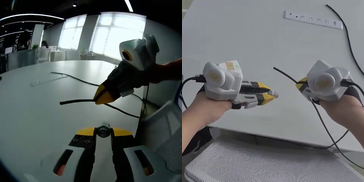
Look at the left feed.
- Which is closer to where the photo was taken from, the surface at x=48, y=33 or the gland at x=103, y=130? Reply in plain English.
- Out of the surface at x=48, y=33 and the gland at x=103, y=130, closest to the camera is the gland at x=103, y=130.
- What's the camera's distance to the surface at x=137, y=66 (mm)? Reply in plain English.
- Relative to the camera, the surface at x=137, y=66 sits at a depth of 132mm.
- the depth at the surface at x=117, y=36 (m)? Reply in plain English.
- The camera sees the surface at x=117, y=36 at a depth of 2.084m.
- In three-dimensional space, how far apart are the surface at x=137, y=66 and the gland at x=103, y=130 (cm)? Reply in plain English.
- The surface at x=137, y=66 and the gland at x=103, y=130 are 13.3cm apart.
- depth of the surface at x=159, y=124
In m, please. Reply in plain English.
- The distance between the lens and the surface at x=159, y=124 is 0.213m.
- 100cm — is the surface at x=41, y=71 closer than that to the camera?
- yes
